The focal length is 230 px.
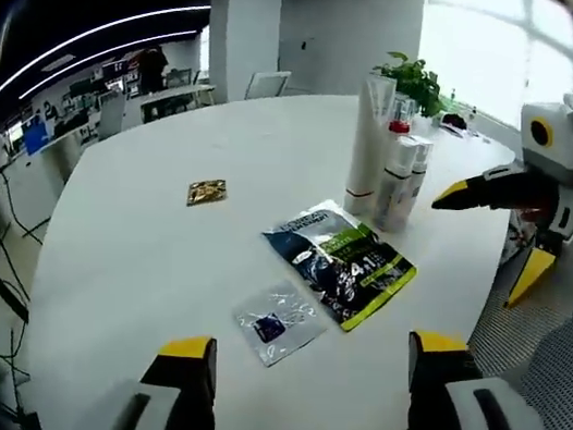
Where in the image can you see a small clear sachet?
[275,322]

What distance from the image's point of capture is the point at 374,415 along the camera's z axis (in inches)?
4.55

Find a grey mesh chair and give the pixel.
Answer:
[561,352]

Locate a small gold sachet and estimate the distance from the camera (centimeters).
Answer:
(205, 193), 35.4 centimeters

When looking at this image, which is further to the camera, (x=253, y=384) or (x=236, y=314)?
(x=236, y=314)

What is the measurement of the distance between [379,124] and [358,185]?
0.085 m

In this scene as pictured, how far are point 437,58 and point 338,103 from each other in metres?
1.769

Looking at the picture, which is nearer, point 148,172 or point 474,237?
point 474,237

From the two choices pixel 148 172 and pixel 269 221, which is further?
pixel 148 172

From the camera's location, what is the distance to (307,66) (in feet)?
9.484

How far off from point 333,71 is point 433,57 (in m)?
1.361

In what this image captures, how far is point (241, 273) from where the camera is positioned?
232mm

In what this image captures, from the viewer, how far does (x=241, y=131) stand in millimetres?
625

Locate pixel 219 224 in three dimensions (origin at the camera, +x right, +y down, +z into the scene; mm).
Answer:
(-88, 12, 294)

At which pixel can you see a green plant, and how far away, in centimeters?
(418, 78), 76.8 centimeters

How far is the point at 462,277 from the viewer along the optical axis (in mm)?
219

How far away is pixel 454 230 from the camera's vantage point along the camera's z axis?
0.956 feet

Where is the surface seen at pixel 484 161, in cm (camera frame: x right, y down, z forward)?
(74.5, -22.4, 62.1)

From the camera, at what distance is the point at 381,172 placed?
10.39 inches

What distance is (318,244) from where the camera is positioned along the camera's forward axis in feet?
0.855

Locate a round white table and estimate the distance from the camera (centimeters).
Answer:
(125, 254), 24.7 centimeters

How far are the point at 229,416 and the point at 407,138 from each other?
325 millimetres
